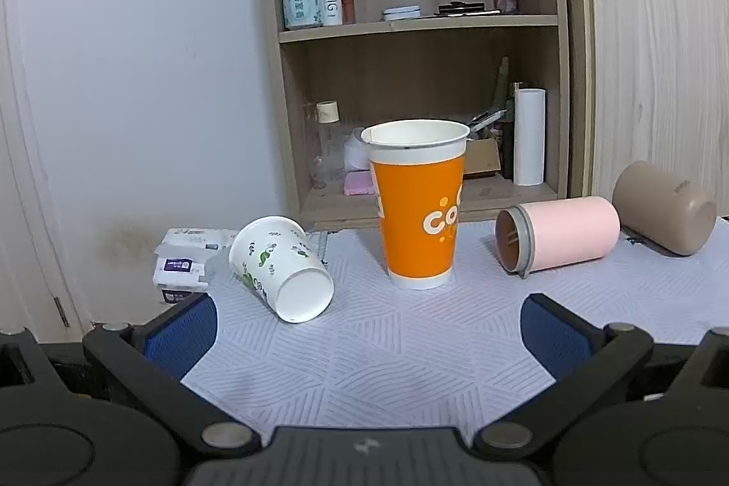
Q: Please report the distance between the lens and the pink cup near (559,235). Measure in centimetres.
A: approx. 39.6cm
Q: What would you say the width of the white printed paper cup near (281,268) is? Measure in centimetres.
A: approx. 6.1cm
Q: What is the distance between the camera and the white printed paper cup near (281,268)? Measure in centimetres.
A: approx. 36.6cm
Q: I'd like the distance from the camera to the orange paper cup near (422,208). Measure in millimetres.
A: approx. 381mm
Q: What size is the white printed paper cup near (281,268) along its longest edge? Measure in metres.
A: approx. 0.100m
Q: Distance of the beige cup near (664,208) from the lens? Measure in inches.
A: approx. 15.8in
